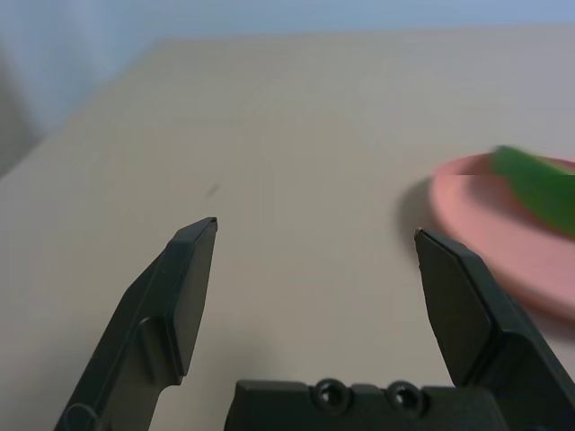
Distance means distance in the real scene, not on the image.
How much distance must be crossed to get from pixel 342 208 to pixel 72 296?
0.694 ft

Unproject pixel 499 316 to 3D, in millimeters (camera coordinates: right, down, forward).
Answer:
(48, 22, 80)

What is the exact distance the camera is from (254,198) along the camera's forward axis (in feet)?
1.045

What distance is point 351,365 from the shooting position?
19.3 centimetres

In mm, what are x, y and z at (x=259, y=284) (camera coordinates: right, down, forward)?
(-19, 46, 244)

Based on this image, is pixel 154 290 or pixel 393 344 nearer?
pixel 154 290

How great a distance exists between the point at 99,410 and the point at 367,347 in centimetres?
16.5

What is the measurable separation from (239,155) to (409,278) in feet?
0.710

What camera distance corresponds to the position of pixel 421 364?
0.191 meters

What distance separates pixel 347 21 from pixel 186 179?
1.650 ft

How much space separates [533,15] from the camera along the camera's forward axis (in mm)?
643

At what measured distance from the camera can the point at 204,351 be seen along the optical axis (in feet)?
0.674

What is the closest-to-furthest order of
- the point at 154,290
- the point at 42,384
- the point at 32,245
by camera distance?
the point at 154,290 < the point at 42,384 < the point at 32,245

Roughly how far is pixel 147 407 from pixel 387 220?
0.769 ft

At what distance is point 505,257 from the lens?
23.1 centimetres

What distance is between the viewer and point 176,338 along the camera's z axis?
0.084m

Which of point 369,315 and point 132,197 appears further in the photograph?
point 132,197

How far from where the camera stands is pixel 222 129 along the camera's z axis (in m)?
0.417

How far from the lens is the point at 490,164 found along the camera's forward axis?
0.304 metres

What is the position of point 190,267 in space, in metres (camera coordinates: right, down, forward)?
(-0.026, 0.014, 0.097)

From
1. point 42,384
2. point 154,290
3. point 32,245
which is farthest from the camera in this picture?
point 32,245
